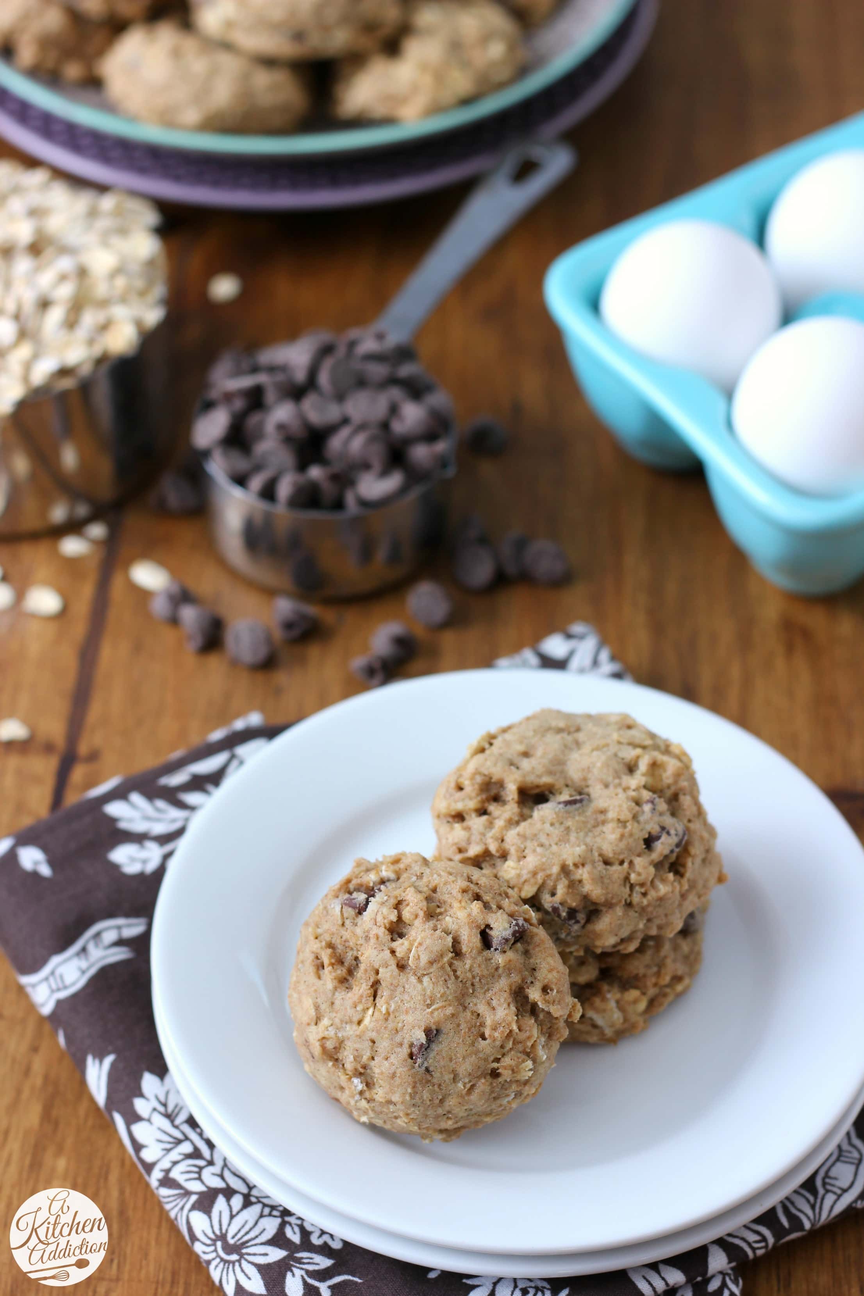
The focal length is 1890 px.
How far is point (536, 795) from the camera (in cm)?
39.7
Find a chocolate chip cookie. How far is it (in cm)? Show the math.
Location: (426, 997)
Endpoints: (331, 888), (520, 1100)
Size in the image = sqrt((520 - 331)^2 + (1100 - 888)^2) = 284 px
Real size: about 5.6 cm
Depth = focal length * real size / size in the image = 1890 * 5.6 / 284 = 37.3 cm
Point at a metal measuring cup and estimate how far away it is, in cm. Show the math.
Location: (417, 511)
Endpoints: (289, 592), (538, 141)
Size in the image = sqrt((538 - 289)^2 + (592 - 141)^2) = 515 px
Real size: about 13.6 cm
Depth = focal length * real size / size in the image = 1890 * 13.6 / 515 = 49.9 cm
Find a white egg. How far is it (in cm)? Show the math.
Location: (693, 298)
Endpoints: (609, 272), (779, 324)
Size in the image = sqrt((779 - 609)^2 + (324 - 272)^2) = 178 px
Real size: about 4.5 cm
Depth = focal length * real size / size in the image = 1890 * 4.5 / 178 = 47.8 cm
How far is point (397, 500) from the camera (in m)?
0.481
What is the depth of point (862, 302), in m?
0.496
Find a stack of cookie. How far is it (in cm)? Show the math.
Location: (511, 928)
Endpoints: (328, 1091), (689, 761)
Size in the image = sqrt((689 - 328)^2 + (1091 - 761)^2) = 489 px
Real size: about 9.9 cm
Depth = focal length * real size / size in the image = 1890 * 9.9 / 489 = 38.3 cm
